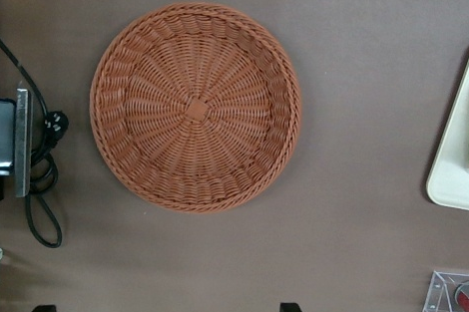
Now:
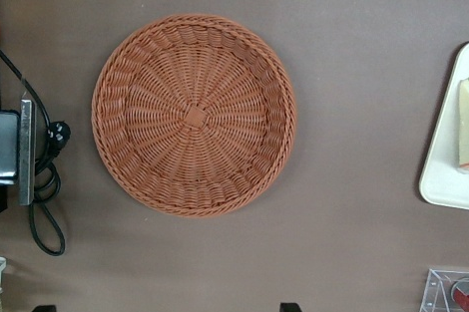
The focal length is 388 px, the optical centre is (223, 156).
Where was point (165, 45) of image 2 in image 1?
[166, 34]
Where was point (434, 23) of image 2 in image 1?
[449, 17]
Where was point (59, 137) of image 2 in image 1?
[56, 127]
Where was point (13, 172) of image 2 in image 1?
[9, 163]
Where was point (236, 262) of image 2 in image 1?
[236, 259]
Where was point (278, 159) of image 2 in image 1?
[282, 156]
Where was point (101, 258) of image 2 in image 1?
[98, 252]
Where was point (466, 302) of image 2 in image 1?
out of view
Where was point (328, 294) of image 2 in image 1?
[329, 294]
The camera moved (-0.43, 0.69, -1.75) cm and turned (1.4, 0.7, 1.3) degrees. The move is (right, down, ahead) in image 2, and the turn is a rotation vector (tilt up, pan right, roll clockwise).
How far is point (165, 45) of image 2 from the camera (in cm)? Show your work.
Same point in image 1: (166, 34)
Lens distortion: small
Corrected for the turn = (166, 34) rotated by (-1.4, -0.7, -1.3) degrees = (159, 45)
Parallax in x = 159 − 165 = -6 px, too small to triangulate
Estimated depth ≈ 55.7 cm
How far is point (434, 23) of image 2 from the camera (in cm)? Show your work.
Same point in image 1: (449, 17)
Lens distortion: small
Corrected for the turn = (449, 17) rotated by (-1.4, -0.7, -1.3) degrees = (438, 24)
Parallax in x = 438 − 434 = 4 px, too small to triangulate
Estimated depth ≈ 57.7 cm
